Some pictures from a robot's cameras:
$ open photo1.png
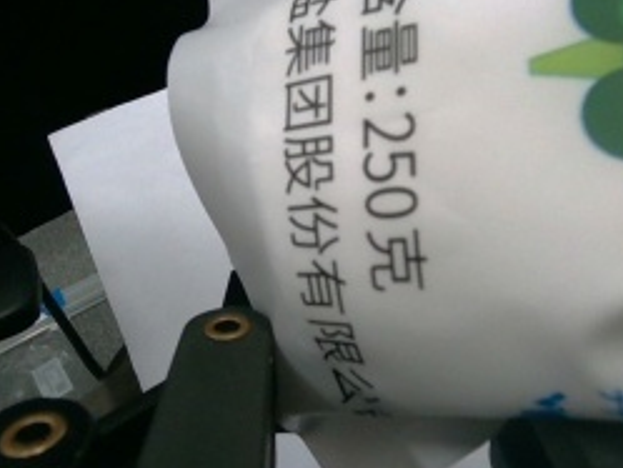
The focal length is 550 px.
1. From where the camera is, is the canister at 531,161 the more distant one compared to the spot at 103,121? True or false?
false
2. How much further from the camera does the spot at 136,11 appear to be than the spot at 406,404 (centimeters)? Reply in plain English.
About 95.6 cm.
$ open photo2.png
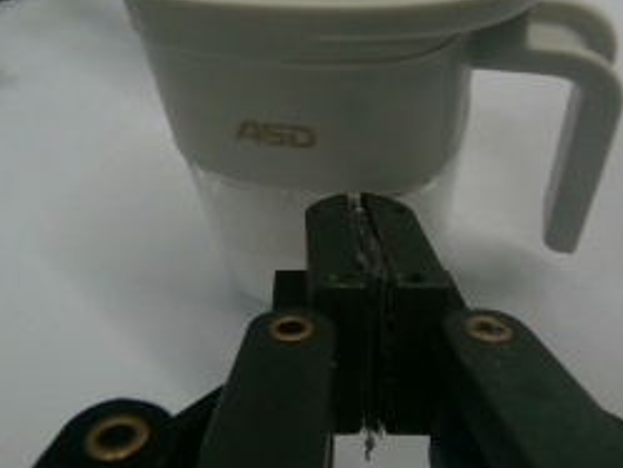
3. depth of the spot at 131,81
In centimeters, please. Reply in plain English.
That's 26.9 cm.
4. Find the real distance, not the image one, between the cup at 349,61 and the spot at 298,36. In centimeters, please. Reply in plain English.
Around 1.0 cm, point to point.
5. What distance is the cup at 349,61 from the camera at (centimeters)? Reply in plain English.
That's 9.5 cm.
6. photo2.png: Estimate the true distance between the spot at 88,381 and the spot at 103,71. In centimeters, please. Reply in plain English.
approx 16.9 cm
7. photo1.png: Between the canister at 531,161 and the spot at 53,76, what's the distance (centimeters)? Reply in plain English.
I'd say 113.1 cm.
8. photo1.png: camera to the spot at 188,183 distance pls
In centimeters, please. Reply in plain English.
Roughly 32.2 cm.
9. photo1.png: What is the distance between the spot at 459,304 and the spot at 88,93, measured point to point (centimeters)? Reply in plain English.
Approximately 115.3 cm.
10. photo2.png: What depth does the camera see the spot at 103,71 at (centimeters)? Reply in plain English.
Around 27.6 cm.
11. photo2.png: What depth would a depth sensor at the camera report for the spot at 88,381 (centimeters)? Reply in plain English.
That's 17.6 cm.
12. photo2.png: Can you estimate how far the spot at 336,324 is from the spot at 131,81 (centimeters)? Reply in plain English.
approx 23.1 cm
